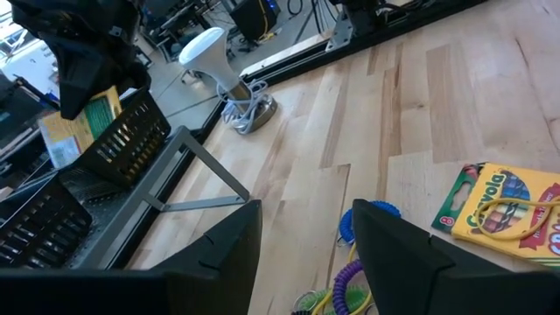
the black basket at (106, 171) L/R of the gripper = left
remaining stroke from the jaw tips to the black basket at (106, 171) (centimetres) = 14
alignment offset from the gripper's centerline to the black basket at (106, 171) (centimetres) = 17 left / 4 down
